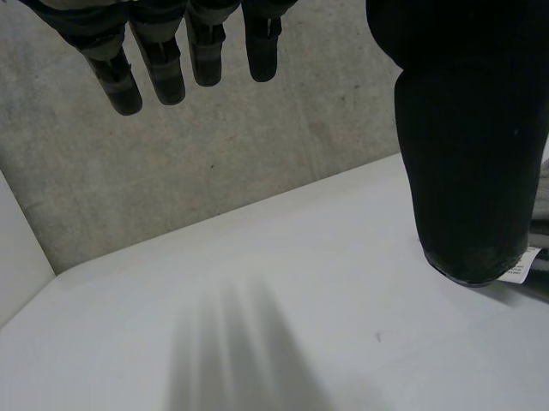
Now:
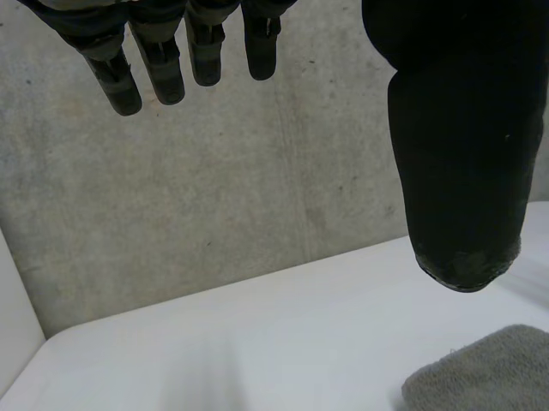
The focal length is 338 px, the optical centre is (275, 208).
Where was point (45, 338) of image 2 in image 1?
[55, 275]
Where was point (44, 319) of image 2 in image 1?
[52, 256]
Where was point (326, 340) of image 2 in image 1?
[343, 220]
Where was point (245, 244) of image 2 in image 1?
[250, 165]
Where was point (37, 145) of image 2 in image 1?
[22, 70]
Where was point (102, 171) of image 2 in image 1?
[93, 95]
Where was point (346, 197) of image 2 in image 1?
[350, 108]
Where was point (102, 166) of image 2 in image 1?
[93, 89]
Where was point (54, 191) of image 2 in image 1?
[46, 119]
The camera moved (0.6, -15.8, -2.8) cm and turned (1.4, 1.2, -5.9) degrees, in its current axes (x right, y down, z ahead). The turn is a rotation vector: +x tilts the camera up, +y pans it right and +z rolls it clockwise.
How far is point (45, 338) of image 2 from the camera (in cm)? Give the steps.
Same point in image 1: (55, 275)
Lens distortion: small
Corrected for the turn = (55, 275) rotated by (-1.4, -1.2, 5.9) degrees = (37, 261)
Parallax in y = 261 - 338 = -77 px
Pixels from centre = 261 - 208 = 53 px
Depth = (focal length · move down - pixels from centre · move ahead) / parallax = (338 · (-15.8) - 53 · (-2.8)) / (-77) = (-5340.4 - (-148.4)) / (-77) = -5192 / (-77) = 67.4 cm
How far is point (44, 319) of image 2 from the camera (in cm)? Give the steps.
Same point in image 1: (52, 256)
Lens distortion: small
Corrected for the turn = (52, 256) rotated by (-1.4, -1.2, 5.9) degrees = (37, 241)
Parallax in y = 241 - 319 = -78 px
Pixels from centre = 241 - 208 = 33 px
Depth = (focal length · move down - pixels from centre · move ahead) / parallax = (338 · (-15.8) - 33 · (-2.8)) / (-78) = (-5340.4 - (-92.4)) / (-78) = -5248 / (-78) = 67.3 cm
